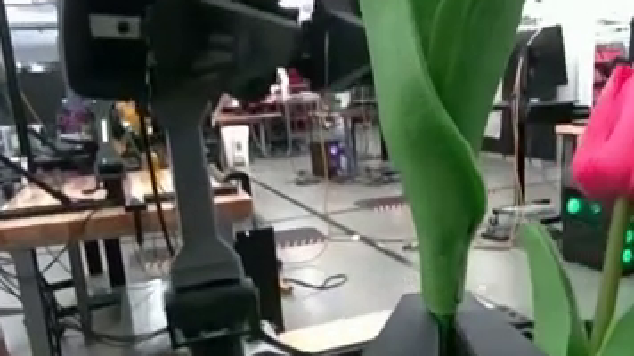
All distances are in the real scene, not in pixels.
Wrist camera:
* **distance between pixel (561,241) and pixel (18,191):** 2.90 m
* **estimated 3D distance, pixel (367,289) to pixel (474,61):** 3.05 m
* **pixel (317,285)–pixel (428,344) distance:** 3.16 m
